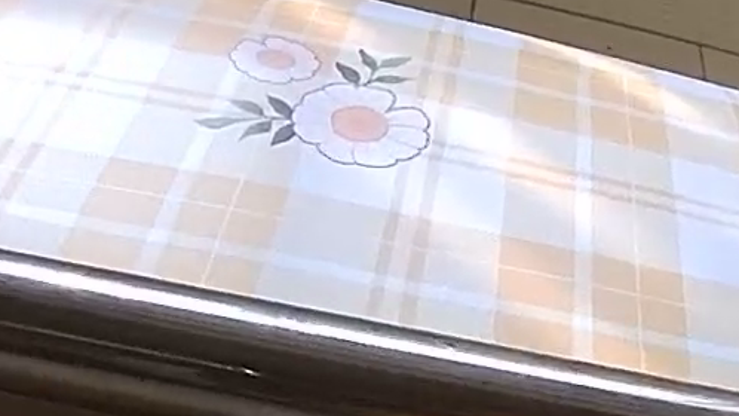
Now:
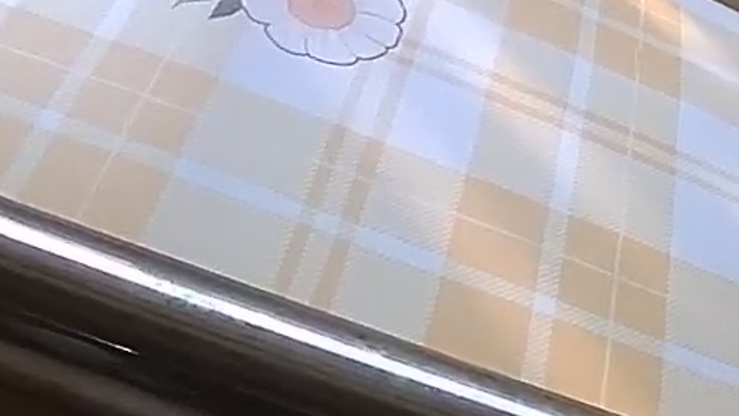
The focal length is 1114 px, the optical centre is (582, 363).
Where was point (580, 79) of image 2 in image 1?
[583, 151]
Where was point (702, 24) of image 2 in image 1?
[680, 95]
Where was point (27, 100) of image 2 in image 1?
[136, 223]
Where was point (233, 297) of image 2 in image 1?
[335, 322]
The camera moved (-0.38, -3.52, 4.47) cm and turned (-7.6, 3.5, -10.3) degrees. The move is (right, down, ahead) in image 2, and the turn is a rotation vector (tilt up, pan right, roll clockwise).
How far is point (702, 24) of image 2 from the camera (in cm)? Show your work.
Same point in image 1: (680, 95)
Lens distortion: too large to triangulate
Depth by eye ≈ 31.3 cm
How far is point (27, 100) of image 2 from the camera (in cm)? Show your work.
Same point in image 1: (136, 223)
Lens distortion: too large to triangulate
Depth by eye ≈ 19.6 cm
